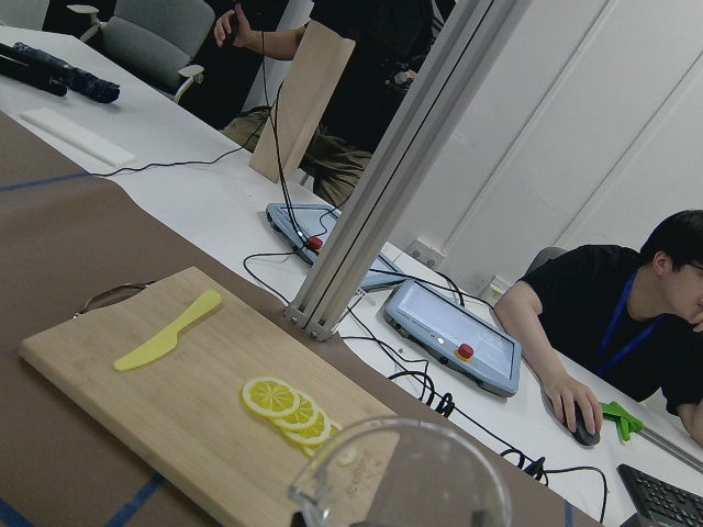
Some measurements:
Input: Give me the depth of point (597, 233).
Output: 233.2 centimeters
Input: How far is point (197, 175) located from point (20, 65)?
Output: 43.7 centimeters
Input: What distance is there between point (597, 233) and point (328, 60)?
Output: 167.4 centimeters
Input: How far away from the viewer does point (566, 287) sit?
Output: 130.9 centimeters
